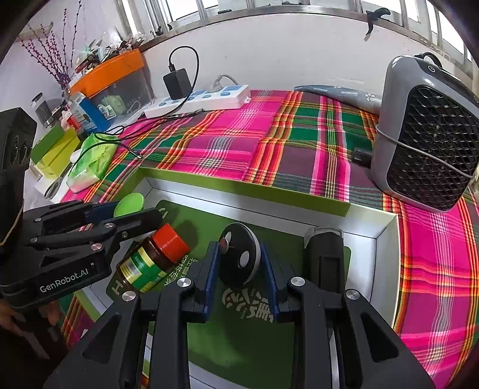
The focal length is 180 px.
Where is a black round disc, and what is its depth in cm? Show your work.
Location: (238, 257)
Endpoints: (239, 289), (241, 222)
Size in the image = √((241 − 239)² + (289 − 222)²) = 67 px
Real size ≈ 4.3 cm
Depth = focal length × real size / size in the image = 180 × 4.3 / 67 = 11.6 cm
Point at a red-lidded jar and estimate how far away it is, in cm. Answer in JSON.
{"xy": [153, 260], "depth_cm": 11.7}
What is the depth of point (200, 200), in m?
0.17
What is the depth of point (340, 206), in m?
0.11
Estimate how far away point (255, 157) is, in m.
0.20
